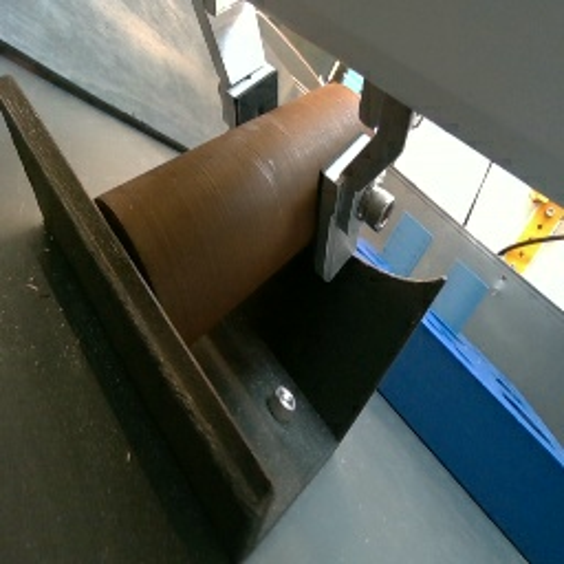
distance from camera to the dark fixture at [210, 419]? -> Depth: 2.7in.
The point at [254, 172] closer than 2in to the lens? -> no
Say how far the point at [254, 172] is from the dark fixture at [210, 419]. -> Somewhere around 2.3in.
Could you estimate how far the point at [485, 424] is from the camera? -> Depth: 8.8in.
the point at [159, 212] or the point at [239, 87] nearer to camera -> The point at [159, 212] sits closer.
